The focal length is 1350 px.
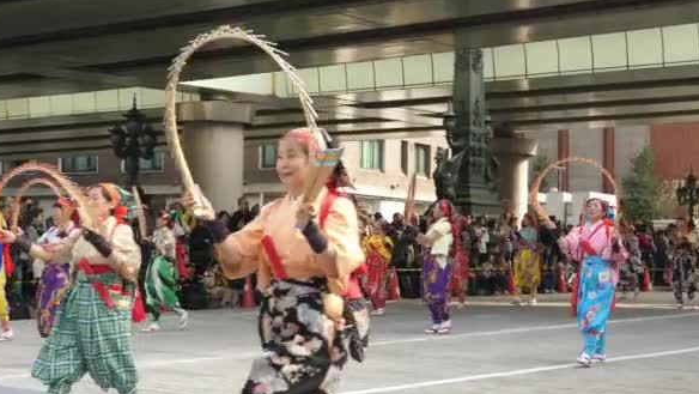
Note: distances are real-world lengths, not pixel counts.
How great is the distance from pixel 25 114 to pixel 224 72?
1706 centimetres

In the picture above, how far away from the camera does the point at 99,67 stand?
33.6 m

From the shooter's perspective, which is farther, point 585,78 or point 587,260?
point 585,78

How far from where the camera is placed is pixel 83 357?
9.05 meters

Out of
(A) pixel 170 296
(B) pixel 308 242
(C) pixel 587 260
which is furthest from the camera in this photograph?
(A) pixel 170 296

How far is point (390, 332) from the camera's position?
1834 centimetres

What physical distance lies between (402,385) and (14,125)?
134ft

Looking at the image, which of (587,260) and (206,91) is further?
(206,91)

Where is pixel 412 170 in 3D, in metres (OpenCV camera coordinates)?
(3.23, -1.36, 69.57)

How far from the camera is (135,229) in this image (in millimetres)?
21321

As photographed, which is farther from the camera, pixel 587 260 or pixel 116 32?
pixel 116 32

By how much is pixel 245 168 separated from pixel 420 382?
51.3 metres

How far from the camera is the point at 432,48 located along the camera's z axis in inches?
1159

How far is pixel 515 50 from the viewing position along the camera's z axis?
111ft

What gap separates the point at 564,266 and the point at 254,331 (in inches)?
629

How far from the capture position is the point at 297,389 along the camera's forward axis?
19.9ft

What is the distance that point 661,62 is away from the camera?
3139cm

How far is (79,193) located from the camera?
373 inches

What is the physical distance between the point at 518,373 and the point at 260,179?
49.6 m

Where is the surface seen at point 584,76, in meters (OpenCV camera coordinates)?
(5.70, -2.93, 32.77)

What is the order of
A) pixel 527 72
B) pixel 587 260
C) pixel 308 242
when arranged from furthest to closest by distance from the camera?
pixel 527 72
pixel 587 260
pixel 308 242

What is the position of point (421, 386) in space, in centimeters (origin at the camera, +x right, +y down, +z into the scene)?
(63, 164, 1175)

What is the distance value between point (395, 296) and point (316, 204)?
70.0 feet
